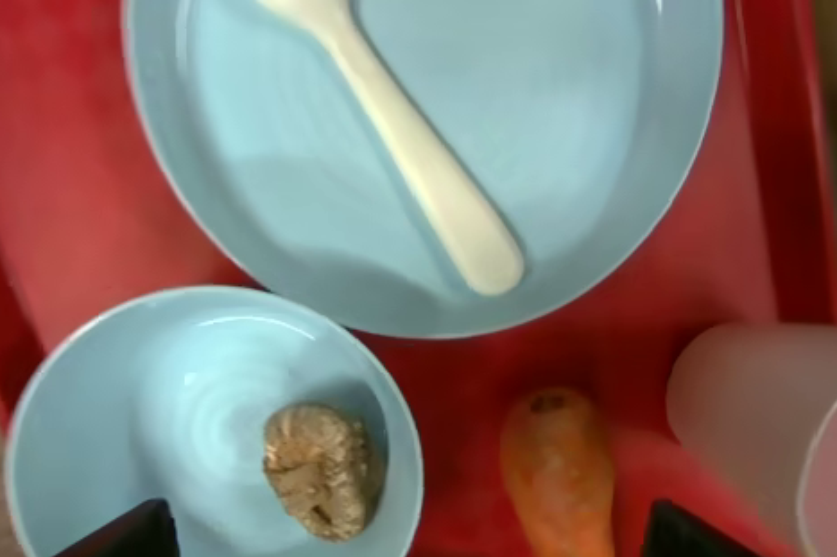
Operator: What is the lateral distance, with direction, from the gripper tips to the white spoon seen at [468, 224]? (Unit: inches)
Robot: right: 0.8 inches
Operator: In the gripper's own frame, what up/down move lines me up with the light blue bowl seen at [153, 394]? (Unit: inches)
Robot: down: 1.7 inches
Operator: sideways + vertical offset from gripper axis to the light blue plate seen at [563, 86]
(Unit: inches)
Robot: right: 2.0 inches and up: 2.3 inches
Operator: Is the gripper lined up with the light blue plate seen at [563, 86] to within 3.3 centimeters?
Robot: no
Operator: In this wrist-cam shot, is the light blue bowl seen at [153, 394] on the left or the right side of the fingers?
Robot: left
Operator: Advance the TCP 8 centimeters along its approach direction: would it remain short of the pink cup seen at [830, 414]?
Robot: no
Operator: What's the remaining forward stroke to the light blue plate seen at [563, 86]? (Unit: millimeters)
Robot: 145 millimeters
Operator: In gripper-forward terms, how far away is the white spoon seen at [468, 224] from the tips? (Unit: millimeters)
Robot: 129 millimeters
